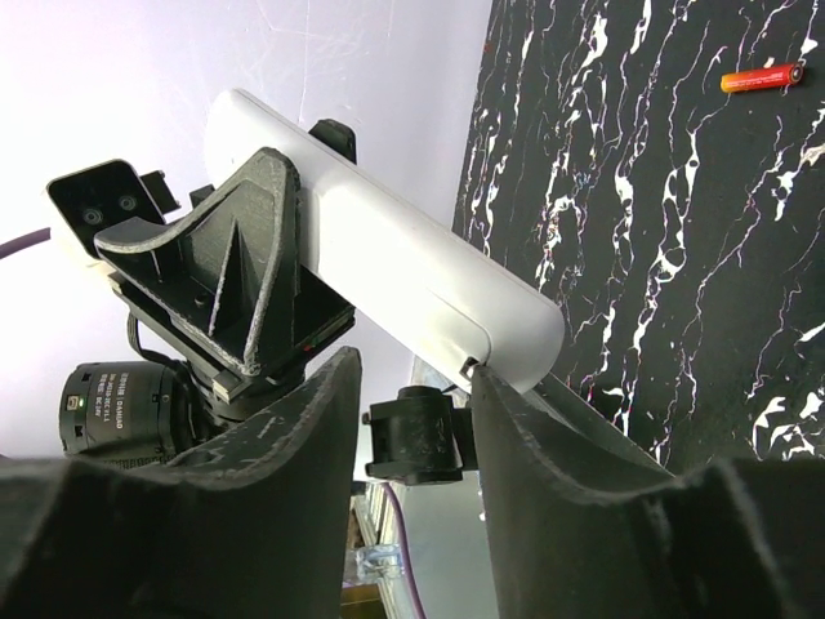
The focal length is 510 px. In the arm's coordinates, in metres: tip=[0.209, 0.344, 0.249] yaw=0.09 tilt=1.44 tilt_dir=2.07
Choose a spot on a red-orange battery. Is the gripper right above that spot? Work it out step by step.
Red-orange battery: pixel (780, 76)
Spot straight below the gripper: (447, 382)
Gap right in the picture ≈ -0.010 m (measured in the arm's xy plane; from this camera angle, the point appears right of the landing spot)
Gap up in the picture ≈ 0.175 m
Picture right, in the arm's axes = (cos(yaw), sin(yaw)) = (cos(0.09), sin(0.09)) = (0.996, 0.090)
Picture up, in the arm's axes = (-sin(yaw), cos(yaw)) = (-0.090, 0.996)
Move = gap right × picture right + gap up × picture up = -0.010 × (0.996, 0.090) + 0.175 × (-0.090, 0.996) = (-0.026, 0.173) m
Target = tip + move = (0.209, 0.344) + (-0.026, 0.173) = (0.183, 0.517) m
Length of the move = √((-0.026)² + 0.173²) = 0.175 m
Lined up (within 0.02 m)? 0.175 ≥ 0.02, so no
